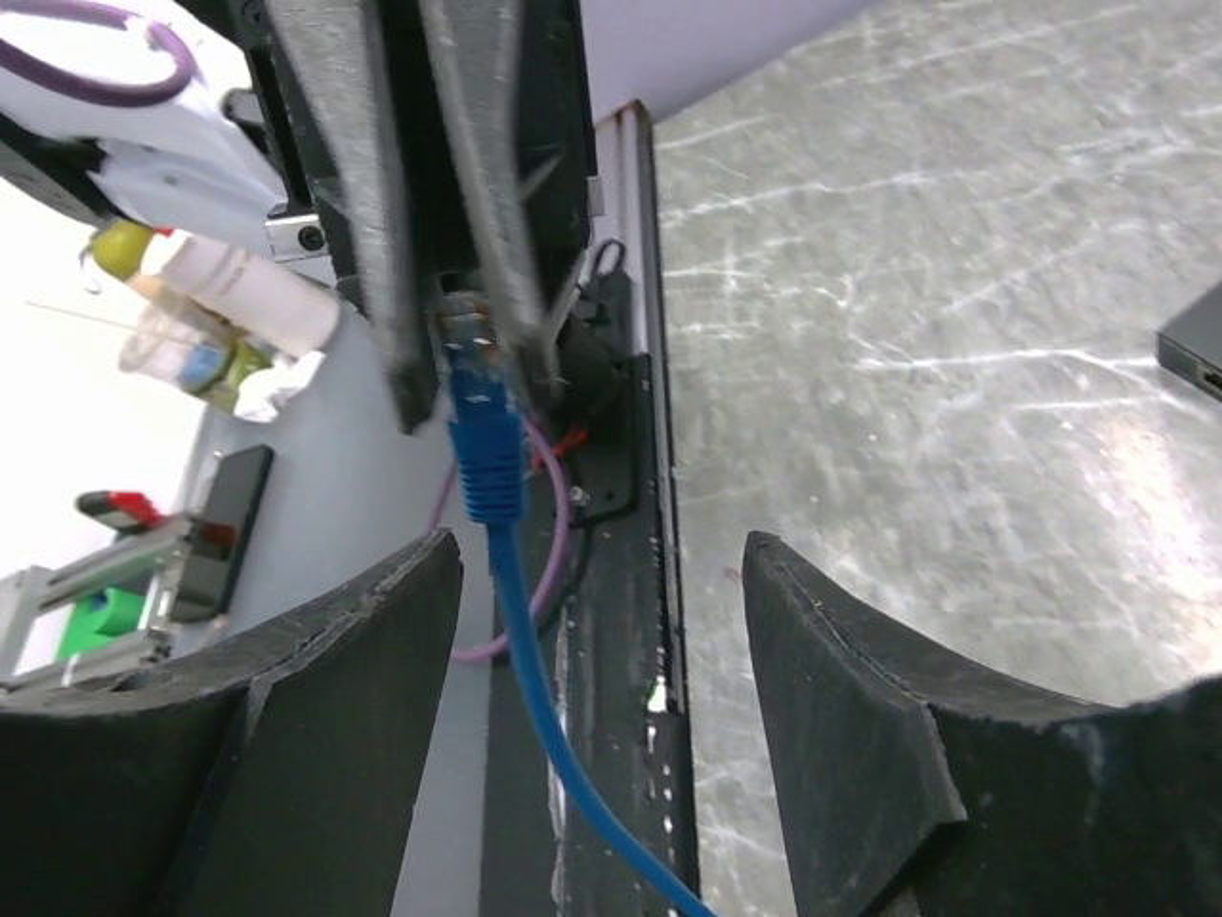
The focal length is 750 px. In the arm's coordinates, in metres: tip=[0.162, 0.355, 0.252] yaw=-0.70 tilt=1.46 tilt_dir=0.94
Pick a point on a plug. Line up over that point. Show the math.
Plug: pixel (482, 423)
Spot straight below the gripper: (598, 547)
Offset right in the image ≈ 0.000 m
Offset up in the image ≈ 0.009 m
Image right, in the arm's axes = (cos(yaw), sin(yaw)) = (cos(-0.70), sin(-0.70)) = (0.765, -0.644)
Image up, in the arm's axes = (-sin(yaw), cos(yaw)) = (0.644, 0.765)
Move = offset right × image right + offset up × image up = 0.000 × (0.765, -0.644) + 0.009 × (0.644, 0.765) = (0.006, 0.007) m
New position = tip + move = (0.162, 0.355) + (0.006, 0.007) = (0.168, 0.362) m
Length of the move = √(0.006² + 0.007²) = 0.009 m
Lined up already (within 0.02 m)? 0.009 < 0.02, so yes
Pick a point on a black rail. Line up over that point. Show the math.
Black rail: pixel (621, 633)
Spot straight below the gripper: (598, 547)
Offset right in the image ≈ -0.144 m, after correcting for the viewing angle (in raw pixels, the point is right of the landing spot)
Offset up in the image ≈ 0.078 m, after correcting for the viewing angle (in raw pixels, the point is below the landing spot)
Image right, in the arm's axes = (cos(yaw), sin(yaw)) = (cos(-0.70), sin(-0.70)) = (0.765, -0.644)
Image up, in the arm's axes = (-sin(yaw), cos(yaw)) = (0.644, 0.765)
Move = offset right × image right + offset up × image up = -0.144 × (0.765, -0.644) + 0.078 × (0.644, 0.765) = (-0.060, 0.152) m
New position = tip + move = (0.162, 0.355) + (-0.060, 0.152) = (0.102, 0.507) m
Length of the move = √((-0.060)² + 0.152²) = 0.163 m
Lined up already (within 0.02 m)? 0.163 ≥ 0.02, so no
